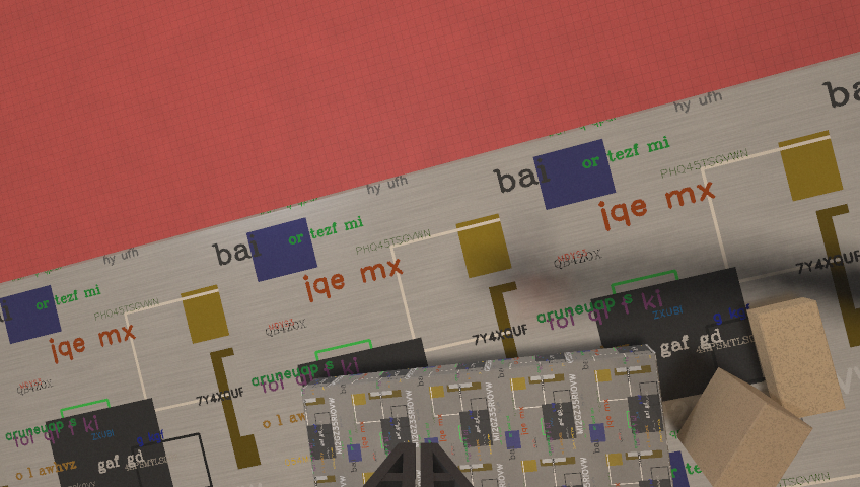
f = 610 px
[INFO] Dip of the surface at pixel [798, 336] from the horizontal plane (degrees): 0
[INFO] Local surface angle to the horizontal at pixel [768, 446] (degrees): 0
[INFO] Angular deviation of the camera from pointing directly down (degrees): 9
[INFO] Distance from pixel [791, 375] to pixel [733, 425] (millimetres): 66
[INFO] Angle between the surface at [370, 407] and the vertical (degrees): 90
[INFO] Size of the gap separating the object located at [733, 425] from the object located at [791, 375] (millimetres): 7
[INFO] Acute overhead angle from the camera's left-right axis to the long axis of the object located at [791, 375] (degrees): 75
